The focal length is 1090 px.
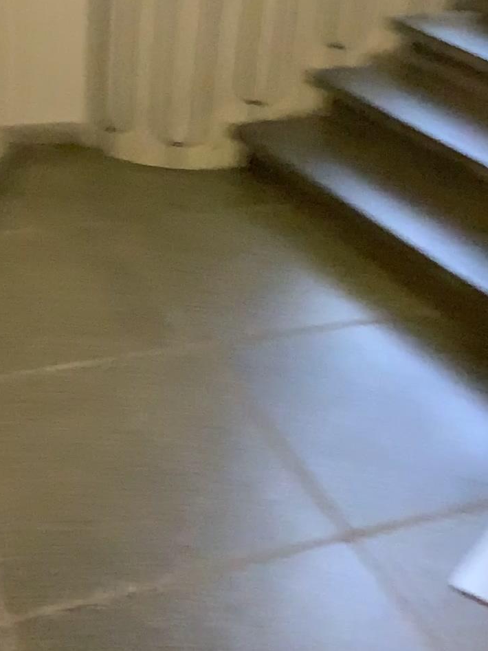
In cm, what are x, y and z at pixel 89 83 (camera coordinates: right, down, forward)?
(-54, -84, 372)

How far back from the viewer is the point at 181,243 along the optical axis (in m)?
3.18

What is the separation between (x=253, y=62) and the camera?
3.99 m

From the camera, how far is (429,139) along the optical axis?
329cm

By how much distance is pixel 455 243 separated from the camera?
118 inches

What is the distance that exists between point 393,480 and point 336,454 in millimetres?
135

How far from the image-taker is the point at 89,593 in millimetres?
1925

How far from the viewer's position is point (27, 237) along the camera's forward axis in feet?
10.2

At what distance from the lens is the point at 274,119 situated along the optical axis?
3.86 m

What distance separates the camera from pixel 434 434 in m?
2.47

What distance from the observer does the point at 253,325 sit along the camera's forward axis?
2.80 metres

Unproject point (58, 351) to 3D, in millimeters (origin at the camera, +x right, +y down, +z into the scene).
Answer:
(-444, 61, 2595)

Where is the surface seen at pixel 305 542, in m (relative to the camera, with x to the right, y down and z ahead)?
(0.12, 0.41, 2.11)
